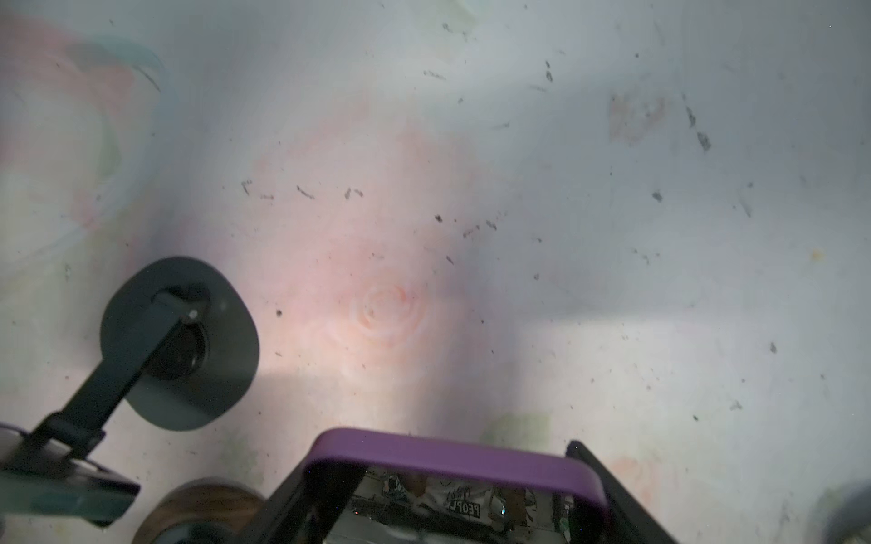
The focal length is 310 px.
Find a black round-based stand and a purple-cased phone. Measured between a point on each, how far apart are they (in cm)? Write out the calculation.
Black round-based stand: at (198, 375), depth ≈ 16.2 cm
Purple-cased phone: at (479, 458), depth ≈ 6.3 cm
Difference across the image ≈ 13.8 cm
Depth difference = 16.2 - 6.3 = 9.9 cm
Total distance = √(difference across the image² + depth difference²) = √(13.8² + 9.9²) = 17.0 cm
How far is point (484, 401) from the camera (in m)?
0.156
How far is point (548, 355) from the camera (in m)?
0.154
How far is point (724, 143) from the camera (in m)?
0.148
